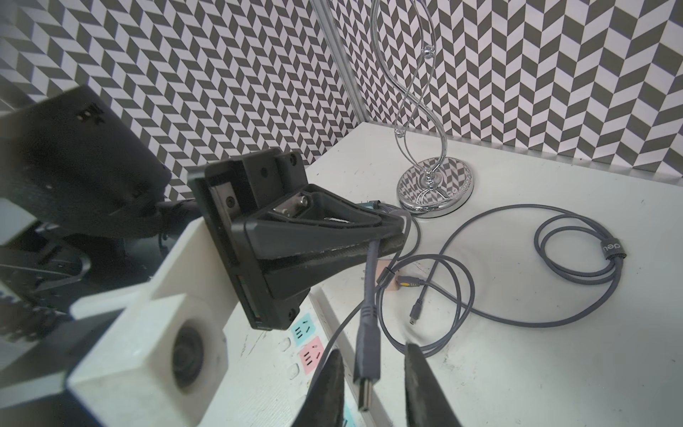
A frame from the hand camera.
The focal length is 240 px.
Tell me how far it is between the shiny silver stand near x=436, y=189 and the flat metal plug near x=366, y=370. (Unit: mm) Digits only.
409

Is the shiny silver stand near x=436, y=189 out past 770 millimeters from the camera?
No

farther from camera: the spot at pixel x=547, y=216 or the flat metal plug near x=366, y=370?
spot at pixel x=547, y=216

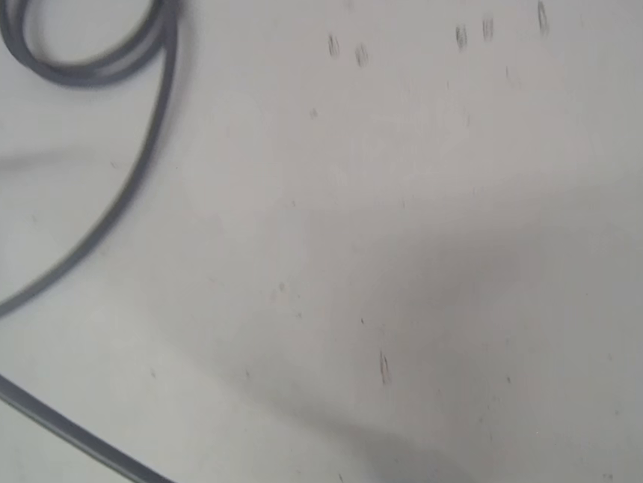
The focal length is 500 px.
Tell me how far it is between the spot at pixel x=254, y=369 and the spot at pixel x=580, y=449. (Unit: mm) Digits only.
111

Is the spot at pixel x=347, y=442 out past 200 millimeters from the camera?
No

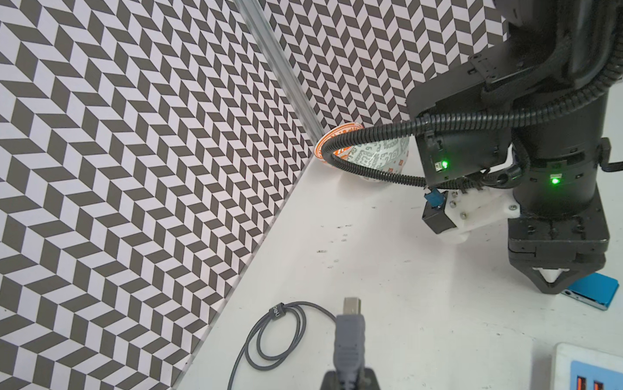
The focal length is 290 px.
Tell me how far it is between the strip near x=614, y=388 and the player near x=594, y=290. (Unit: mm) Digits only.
91

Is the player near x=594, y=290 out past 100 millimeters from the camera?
Yes

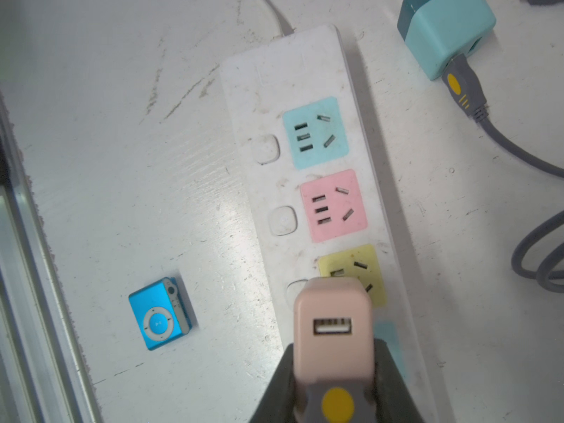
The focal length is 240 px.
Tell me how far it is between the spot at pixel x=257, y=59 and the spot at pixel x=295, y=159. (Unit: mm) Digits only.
64

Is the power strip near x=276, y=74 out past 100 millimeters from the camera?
Yes

